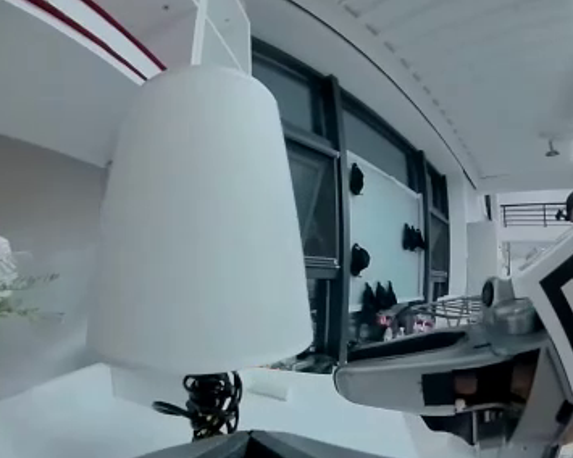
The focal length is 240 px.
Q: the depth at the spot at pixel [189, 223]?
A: 11.3 centimeters
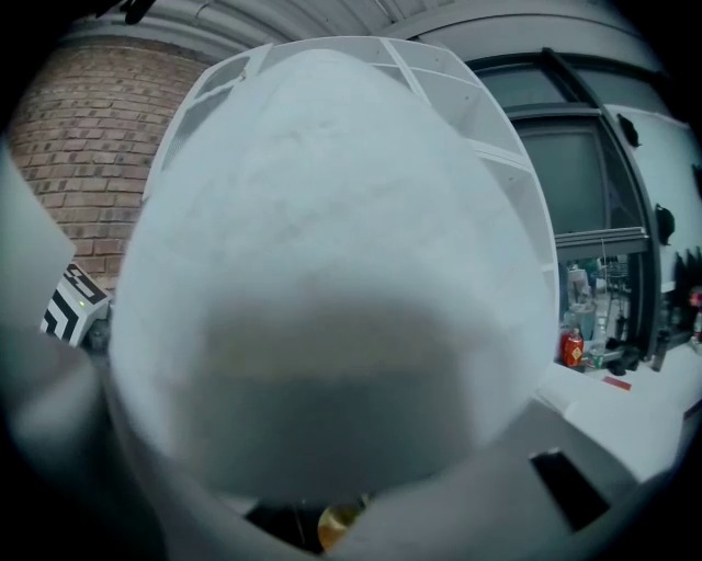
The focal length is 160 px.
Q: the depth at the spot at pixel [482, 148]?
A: 23.6 centimeters
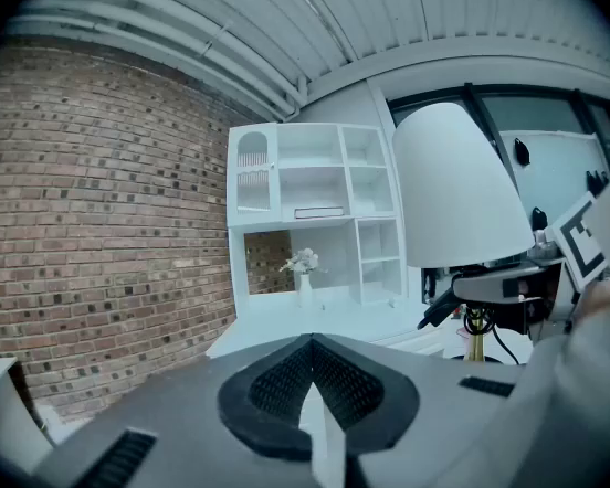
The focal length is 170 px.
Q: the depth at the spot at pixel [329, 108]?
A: 140.2 centimeters
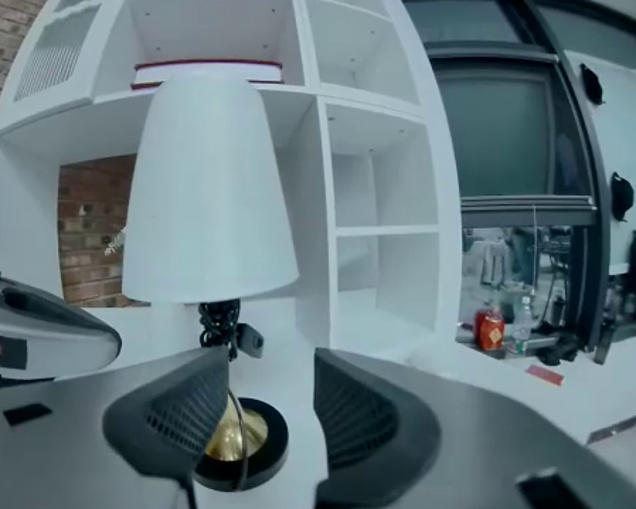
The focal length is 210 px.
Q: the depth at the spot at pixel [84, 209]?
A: 45.4 centimeters
